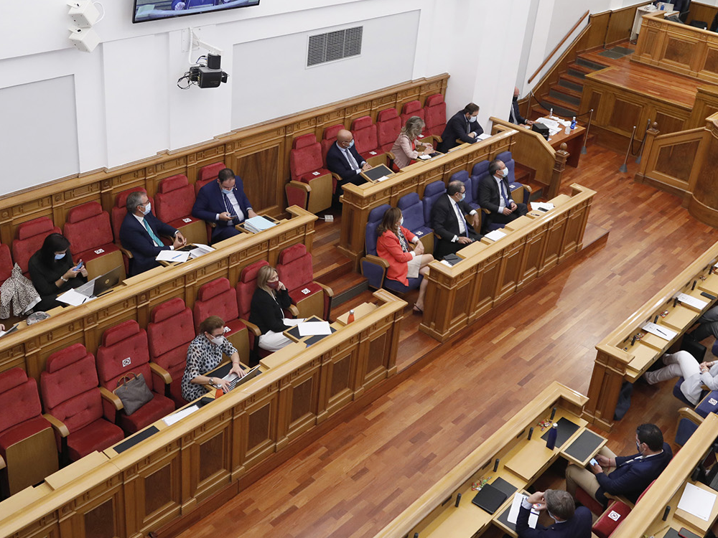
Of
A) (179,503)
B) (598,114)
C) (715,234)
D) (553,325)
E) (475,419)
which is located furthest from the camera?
(598,114)

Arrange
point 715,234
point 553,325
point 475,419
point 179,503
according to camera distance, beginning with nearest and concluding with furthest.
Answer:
1. point 179,503
2. point 475,419
3. point 553,325
4. point 715,234

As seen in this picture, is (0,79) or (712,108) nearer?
(0,79)

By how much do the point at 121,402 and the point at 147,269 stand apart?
1268mm

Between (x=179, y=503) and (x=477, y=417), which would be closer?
(x=179, y=503)

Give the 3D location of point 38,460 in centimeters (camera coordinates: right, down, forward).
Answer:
(-181, 108, 470)

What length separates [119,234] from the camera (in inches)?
238

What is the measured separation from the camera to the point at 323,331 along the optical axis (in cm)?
549

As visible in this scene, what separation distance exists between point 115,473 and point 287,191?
3.86 m

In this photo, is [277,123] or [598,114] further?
[598,114]

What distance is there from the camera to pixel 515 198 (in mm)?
8197

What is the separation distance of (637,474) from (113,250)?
3924 millimetres

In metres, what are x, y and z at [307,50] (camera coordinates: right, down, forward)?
(-0.48, -2.06, 7.61)

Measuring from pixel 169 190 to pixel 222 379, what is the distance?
2187 millimetres

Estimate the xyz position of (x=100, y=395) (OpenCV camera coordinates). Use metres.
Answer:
(-1.57, 0.76, 5.02)

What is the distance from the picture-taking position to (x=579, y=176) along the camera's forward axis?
9752mm

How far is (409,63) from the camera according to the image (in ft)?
29.2

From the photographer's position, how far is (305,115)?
773 cm

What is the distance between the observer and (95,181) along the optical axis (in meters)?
6.16

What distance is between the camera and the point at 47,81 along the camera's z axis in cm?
575

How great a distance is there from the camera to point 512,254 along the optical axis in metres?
7.02

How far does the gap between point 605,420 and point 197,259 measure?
3136 millimetres

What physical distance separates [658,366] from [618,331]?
60 cm
